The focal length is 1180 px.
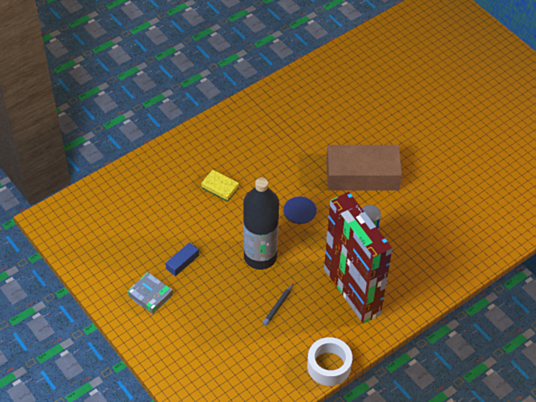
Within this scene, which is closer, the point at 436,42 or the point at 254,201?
the point at 254,201

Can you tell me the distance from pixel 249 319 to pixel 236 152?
54.2cm

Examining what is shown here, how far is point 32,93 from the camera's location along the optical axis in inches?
153.86

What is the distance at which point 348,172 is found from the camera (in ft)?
10.389

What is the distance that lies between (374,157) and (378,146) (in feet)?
0.133

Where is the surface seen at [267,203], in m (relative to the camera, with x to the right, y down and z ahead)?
(-0.001, 0.007, 2.859)

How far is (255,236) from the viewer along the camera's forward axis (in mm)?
2940

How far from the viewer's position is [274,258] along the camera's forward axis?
3.047 m

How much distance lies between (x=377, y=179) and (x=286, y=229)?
11.15 inches

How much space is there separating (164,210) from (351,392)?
1.080m

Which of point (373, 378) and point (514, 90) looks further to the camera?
point (373, 378)

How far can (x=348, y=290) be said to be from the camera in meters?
2.957

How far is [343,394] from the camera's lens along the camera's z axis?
3.871m

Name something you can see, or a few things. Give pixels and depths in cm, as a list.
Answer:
- box (357,257): 281.6 cm

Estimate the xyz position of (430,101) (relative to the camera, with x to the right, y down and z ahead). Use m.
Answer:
(0.467, -0.286, 3.411)

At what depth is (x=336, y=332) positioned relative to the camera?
294.7 cm

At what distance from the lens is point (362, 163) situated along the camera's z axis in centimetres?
318.4

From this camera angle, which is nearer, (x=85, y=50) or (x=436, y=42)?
(x=436, y=42)
